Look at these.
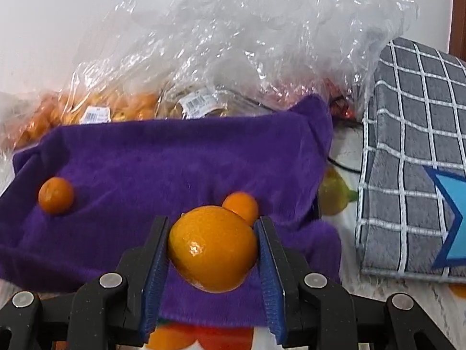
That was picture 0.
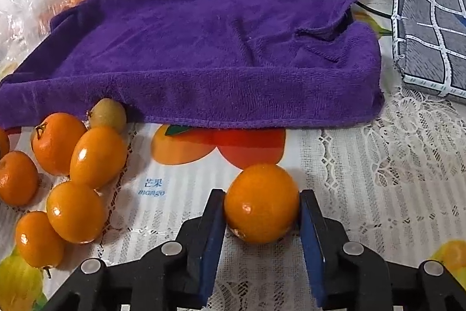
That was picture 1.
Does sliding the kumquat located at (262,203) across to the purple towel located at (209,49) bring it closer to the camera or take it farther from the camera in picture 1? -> farther
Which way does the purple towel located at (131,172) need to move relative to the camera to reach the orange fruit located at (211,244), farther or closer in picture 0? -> closer
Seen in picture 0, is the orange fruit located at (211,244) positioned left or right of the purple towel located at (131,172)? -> right
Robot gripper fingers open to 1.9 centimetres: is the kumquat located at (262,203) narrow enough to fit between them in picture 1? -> no
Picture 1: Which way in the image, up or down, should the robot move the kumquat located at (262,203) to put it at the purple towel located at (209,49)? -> up
